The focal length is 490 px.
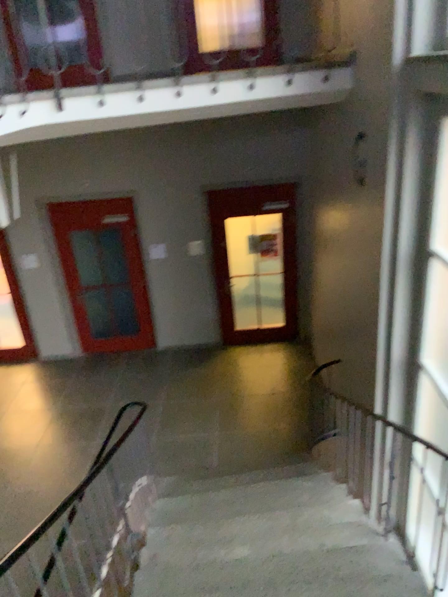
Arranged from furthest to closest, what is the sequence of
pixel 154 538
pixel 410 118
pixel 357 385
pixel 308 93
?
pixel 357 385
pixel 308 93
pixel 154 538
pixel 410 118

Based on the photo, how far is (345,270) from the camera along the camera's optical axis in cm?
484

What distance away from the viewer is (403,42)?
9.54ft

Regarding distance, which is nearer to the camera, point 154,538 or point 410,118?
point 410,118

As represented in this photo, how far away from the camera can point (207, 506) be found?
4020 millimetres

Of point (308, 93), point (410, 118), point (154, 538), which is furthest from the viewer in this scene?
point (308, 93)

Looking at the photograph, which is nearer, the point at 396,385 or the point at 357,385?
the point at 396,385

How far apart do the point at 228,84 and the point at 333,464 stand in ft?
11.0

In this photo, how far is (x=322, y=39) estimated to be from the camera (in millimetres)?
3689

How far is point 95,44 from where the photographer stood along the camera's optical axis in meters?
3.28

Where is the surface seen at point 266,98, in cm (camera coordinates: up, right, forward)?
(154, 34, 390)

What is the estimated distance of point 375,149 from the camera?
3.31 m

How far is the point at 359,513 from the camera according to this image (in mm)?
3535

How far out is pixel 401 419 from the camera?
3.75m

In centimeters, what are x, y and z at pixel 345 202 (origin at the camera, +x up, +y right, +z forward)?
(81, 112, 450)

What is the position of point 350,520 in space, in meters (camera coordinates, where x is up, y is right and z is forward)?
(-1.59, 0.88, 3.43)

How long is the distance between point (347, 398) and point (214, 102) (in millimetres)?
2689

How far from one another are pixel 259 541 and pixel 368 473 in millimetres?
1105

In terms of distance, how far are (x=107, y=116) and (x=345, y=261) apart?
8.44 feet

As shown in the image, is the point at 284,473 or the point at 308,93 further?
the point at 284,473

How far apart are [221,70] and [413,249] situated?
1.89 metres

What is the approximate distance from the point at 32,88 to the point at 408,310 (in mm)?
2989

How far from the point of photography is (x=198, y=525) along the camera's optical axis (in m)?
3.66
